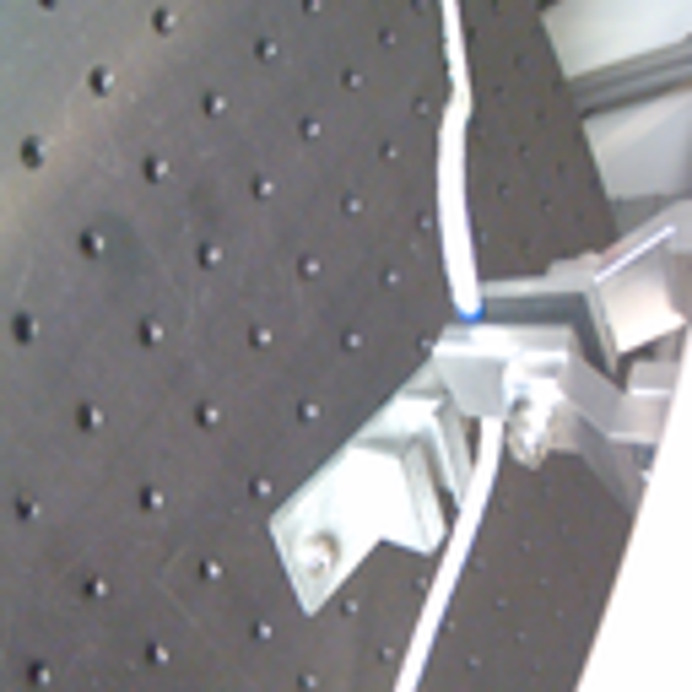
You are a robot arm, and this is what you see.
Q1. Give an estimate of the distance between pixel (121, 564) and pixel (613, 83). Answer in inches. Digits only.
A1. 41.4

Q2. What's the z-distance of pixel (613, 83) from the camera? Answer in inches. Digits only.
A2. 36.7

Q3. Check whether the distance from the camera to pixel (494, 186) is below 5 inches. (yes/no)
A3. no

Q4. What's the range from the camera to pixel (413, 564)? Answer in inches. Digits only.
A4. 8.2

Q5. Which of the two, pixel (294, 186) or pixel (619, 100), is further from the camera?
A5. pixel (619, 100)

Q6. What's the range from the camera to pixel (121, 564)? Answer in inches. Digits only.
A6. 5.7

